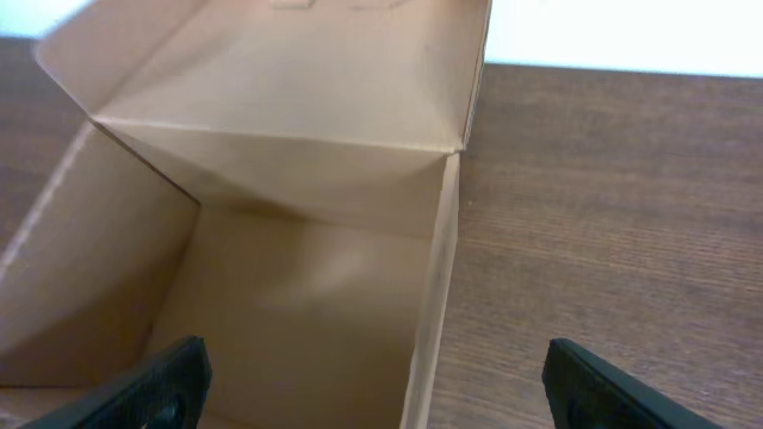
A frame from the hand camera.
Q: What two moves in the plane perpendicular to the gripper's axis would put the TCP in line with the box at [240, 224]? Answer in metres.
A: left by 0.100 metres, down by 0.051 metres
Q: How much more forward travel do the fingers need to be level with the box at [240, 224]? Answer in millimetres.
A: 175 millimetres
